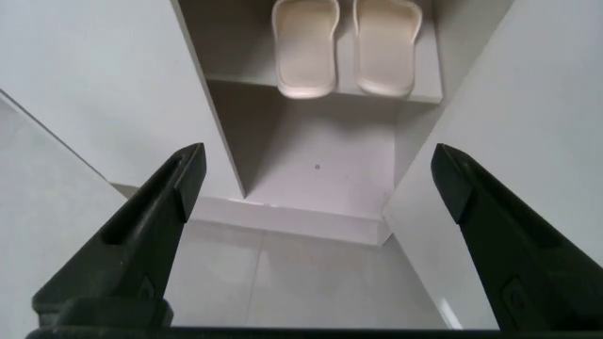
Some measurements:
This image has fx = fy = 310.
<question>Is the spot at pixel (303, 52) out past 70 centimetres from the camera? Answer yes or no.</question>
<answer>No.</answer>
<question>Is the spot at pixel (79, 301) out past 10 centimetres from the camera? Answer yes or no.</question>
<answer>No.</answer>
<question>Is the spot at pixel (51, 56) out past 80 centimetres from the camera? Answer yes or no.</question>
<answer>No.</answer>
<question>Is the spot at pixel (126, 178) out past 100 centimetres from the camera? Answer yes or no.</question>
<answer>No.</answer>
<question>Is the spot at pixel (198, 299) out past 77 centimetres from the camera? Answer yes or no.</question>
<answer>No.</answer>
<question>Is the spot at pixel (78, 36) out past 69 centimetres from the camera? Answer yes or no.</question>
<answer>No.</answer>
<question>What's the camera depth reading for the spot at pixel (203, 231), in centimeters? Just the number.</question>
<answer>66.9</answer>
